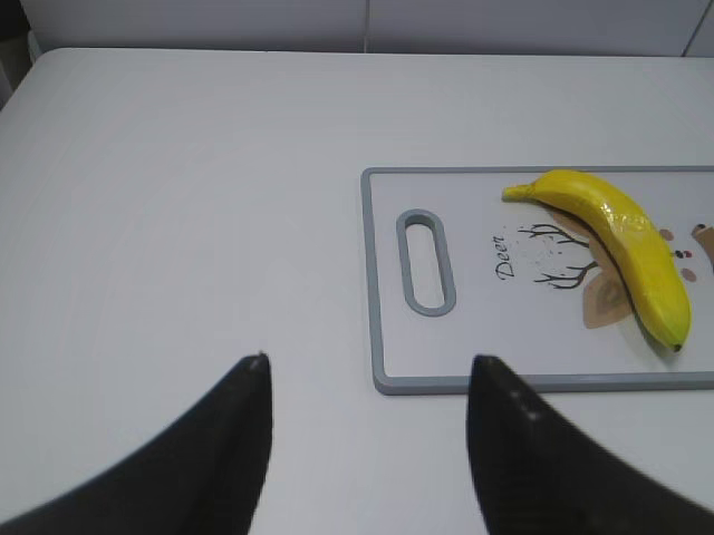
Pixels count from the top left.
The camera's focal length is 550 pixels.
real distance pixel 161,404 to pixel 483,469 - 0.306 m.
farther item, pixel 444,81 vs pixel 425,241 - Pixel 444,81.
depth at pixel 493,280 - 0.435 m.
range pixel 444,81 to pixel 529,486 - 0.606 m.
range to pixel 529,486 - 0.083 m.
